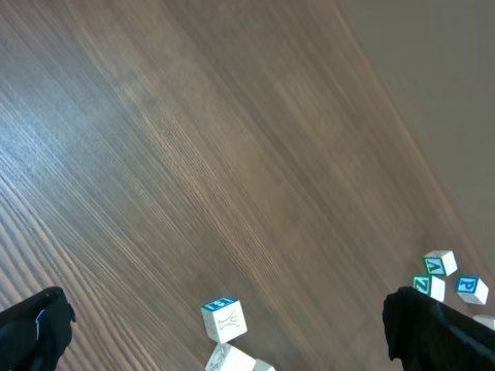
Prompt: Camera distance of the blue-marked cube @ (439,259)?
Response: I'd say 486 mm.

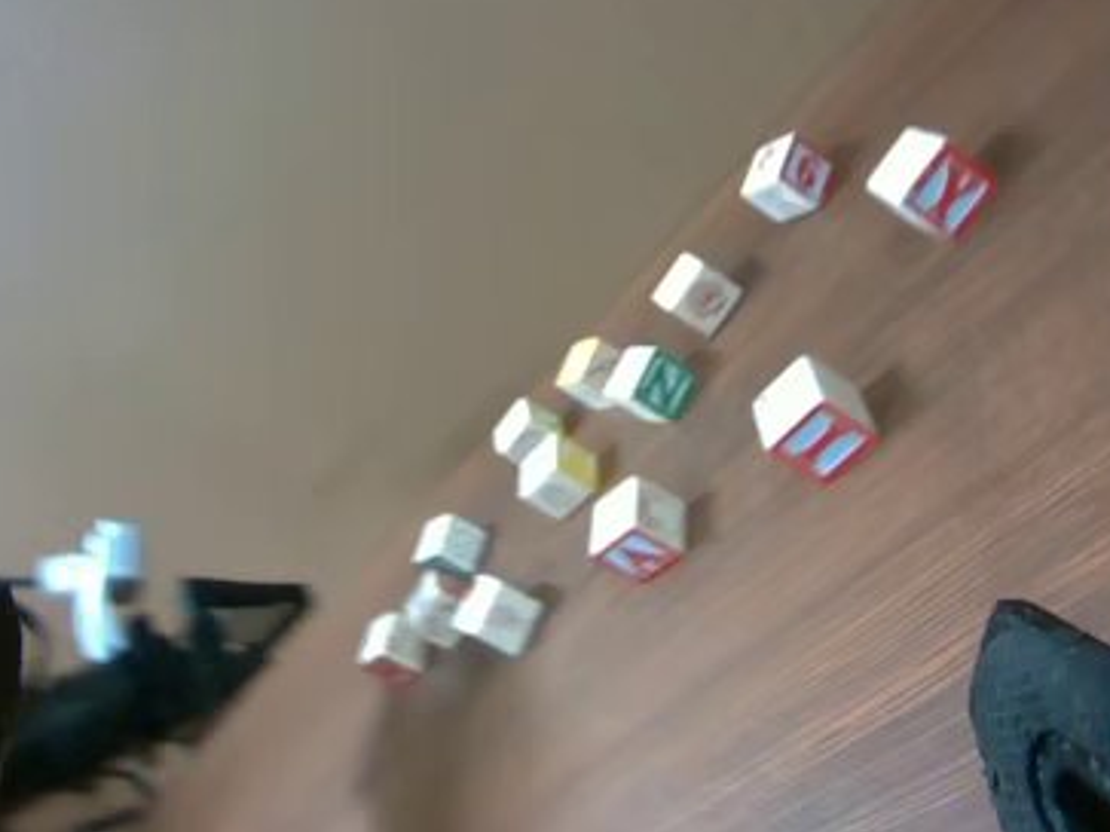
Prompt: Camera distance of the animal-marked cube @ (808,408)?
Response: I'd say 355 mm.

